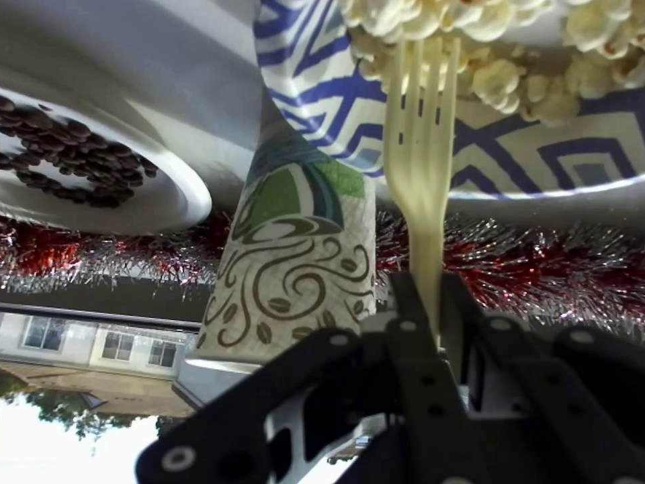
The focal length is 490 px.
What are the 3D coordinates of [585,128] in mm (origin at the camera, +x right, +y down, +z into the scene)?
(95, -41, 175)

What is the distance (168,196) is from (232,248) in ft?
0.423

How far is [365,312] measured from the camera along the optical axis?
0.206 metres

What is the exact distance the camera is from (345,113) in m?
0.178

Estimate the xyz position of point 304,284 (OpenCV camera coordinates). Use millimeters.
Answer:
(-7, 17, 195)

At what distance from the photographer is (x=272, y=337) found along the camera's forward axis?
0.609ft

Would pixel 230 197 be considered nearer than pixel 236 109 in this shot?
No

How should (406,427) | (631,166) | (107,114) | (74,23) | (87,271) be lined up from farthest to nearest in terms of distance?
1. (87,271)
2. (107,114)
3. (74,23)
4. (631,166)
5. (406,427)

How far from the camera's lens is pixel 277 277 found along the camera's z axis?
196 mm

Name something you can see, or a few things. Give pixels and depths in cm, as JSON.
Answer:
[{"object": "pale popcorn", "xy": [496, 84], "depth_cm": 17.0}, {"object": "pale yellow plastic fork", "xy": [419, 154], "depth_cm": 16.1}]

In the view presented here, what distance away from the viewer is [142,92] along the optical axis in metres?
0.232

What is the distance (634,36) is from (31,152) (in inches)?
12.00

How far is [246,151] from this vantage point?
0.893 feet

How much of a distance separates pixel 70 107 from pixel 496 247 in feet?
0.804

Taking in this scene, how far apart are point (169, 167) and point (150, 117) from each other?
26 millimetres

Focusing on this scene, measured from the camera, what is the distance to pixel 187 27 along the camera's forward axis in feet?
0.620

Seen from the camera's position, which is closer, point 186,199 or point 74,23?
point 74,23

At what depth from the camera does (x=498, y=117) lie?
0.190 meters
